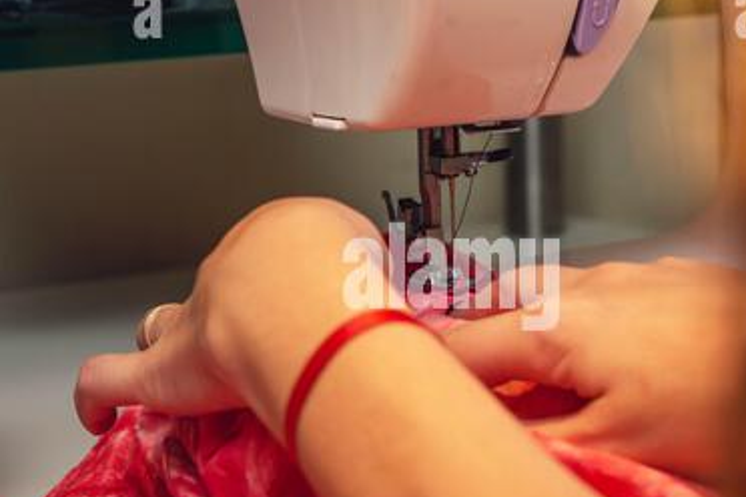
From the viewpoint of this photo, the surface at (267, 269) is 69.1 centimeters away.
The camera sees the red string bracelet at (329, 355) at a depth of 63.3 centimeters.
The camera's distance to the surface at (550, 371) comes out to 76.2 centimeters.
The estimated depth of the surface at (494, 347) from the camera is 77.2 centimeters.
The surface at (414, 343) appears at a camera distance of 63.1 centimeters.
